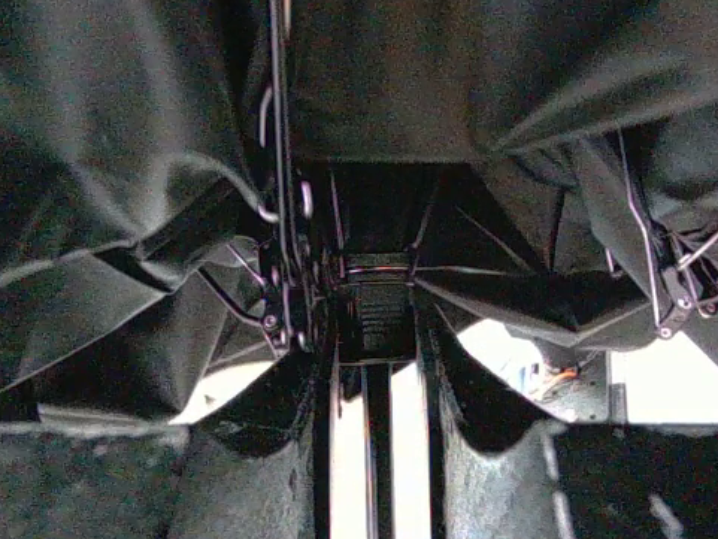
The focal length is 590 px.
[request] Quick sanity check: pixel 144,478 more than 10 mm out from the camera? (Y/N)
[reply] Y
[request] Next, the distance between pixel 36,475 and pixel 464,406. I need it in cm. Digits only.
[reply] 5.8
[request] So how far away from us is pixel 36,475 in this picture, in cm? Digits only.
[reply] 3.4
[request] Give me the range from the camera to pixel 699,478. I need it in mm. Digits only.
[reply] 32
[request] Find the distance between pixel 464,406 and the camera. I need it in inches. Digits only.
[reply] 3.2
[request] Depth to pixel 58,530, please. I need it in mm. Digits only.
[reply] 32
